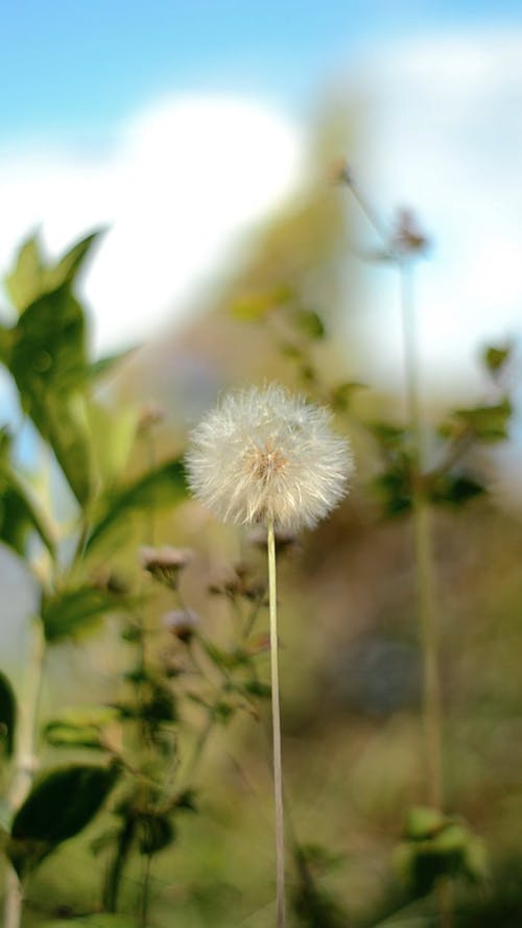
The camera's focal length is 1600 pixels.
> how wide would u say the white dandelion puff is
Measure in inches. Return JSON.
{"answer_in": 1.7}
